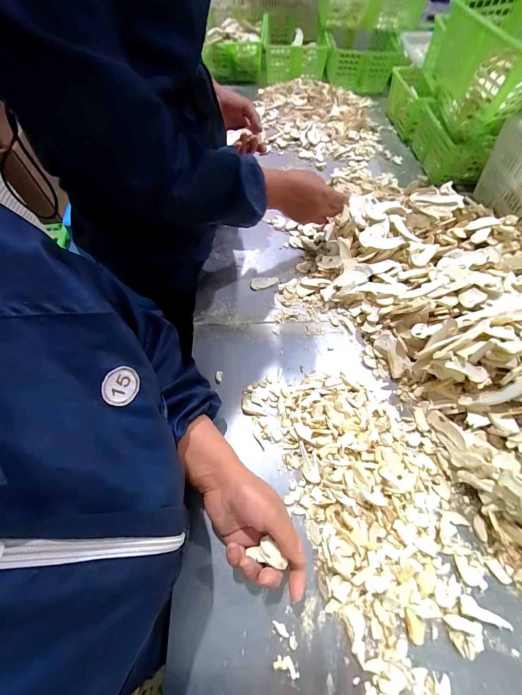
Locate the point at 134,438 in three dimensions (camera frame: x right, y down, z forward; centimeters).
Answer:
(-10.2, 7.3, 22.6)

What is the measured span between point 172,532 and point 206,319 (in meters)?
0.36

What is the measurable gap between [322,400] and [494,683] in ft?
1.15

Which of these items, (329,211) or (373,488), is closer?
(373,488)

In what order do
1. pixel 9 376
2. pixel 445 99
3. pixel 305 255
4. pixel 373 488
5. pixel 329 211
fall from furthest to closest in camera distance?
pixel 445 99 > pixel 305 255 > pixel 329 211 > pixel 373 488 > pixel 9 376

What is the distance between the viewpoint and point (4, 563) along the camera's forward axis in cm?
14.2

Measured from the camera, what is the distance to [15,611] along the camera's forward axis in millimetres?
142

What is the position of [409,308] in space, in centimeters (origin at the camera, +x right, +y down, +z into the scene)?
(24.0, -6.4, 45.6)

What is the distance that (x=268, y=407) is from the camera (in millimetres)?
438

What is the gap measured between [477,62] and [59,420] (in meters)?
0.87

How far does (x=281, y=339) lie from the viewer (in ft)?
1.65

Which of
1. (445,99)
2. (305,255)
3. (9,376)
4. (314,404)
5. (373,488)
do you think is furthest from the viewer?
(445,99)

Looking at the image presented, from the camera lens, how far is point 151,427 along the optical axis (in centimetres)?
24.2

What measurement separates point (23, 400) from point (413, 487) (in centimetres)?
43.5

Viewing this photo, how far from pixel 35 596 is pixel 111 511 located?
0.05m

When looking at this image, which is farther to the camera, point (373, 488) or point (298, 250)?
point (298, 250)

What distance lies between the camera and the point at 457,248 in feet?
1.72

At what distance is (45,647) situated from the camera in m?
0.15

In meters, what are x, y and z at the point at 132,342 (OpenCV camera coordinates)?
(-0.107, -0.004, 0.234)

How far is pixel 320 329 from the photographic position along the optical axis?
51.6cm

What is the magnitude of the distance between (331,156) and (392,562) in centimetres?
90.9

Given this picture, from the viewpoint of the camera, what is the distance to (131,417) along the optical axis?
22.9 centimetres
